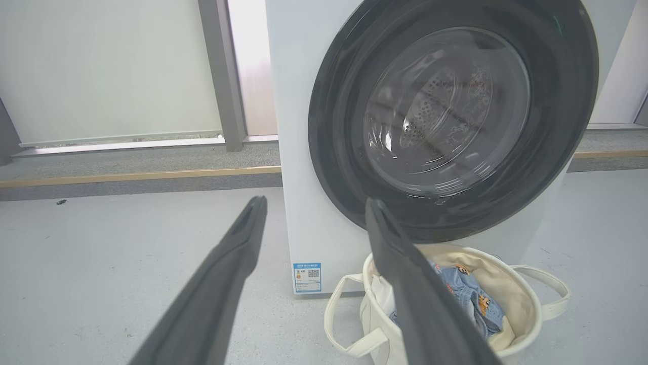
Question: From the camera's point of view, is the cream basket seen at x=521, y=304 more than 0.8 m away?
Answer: no

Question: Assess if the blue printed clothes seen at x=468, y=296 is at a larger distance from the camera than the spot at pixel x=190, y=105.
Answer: no

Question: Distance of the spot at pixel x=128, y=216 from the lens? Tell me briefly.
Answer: Approximately 1.085 m.

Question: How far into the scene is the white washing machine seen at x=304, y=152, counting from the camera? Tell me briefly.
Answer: Around 0.483 m.

